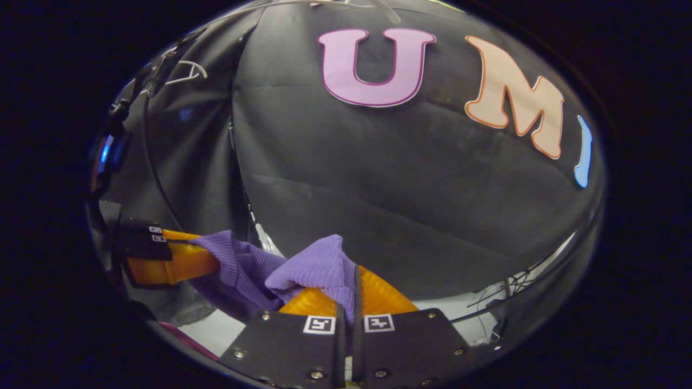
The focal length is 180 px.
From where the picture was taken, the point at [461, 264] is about four hundred seventy-eight millimetres away.
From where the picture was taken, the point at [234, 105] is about four hundred fifty-five millimetres away.
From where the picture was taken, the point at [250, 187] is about five hundred seventy-five millimetres away.
